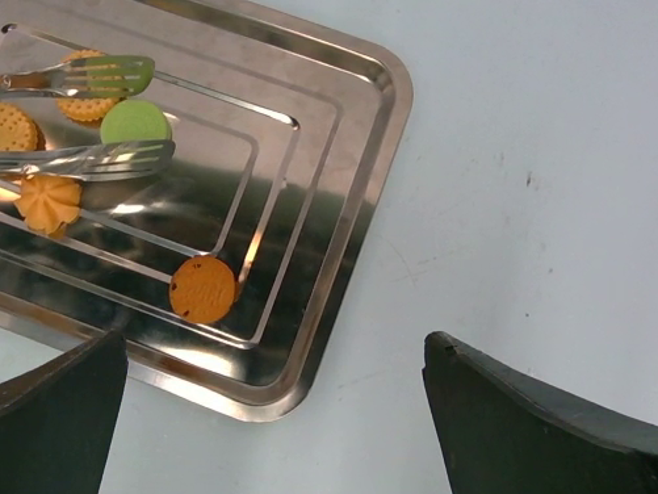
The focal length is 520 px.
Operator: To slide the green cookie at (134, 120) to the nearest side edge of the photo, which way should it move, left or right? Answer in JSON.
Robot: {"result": "left"}
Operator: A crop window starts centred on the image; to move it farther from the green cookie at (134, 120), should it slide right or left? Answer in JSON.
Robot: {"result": "right"}
